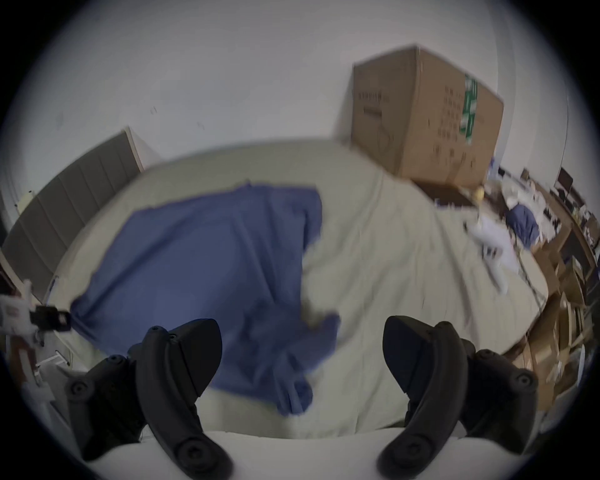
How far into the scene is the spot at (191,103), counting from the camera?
0.725 metres
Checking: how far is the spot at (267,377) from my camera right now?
0.168 metres
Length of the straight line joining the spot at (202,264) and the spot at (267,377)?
0.224 metres
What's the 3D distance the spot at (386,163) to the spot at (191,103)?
1.127 metres
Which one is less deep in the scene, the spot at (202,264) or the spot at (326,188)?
the spot at (202,264)
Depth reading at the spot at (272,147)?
0.812 metres
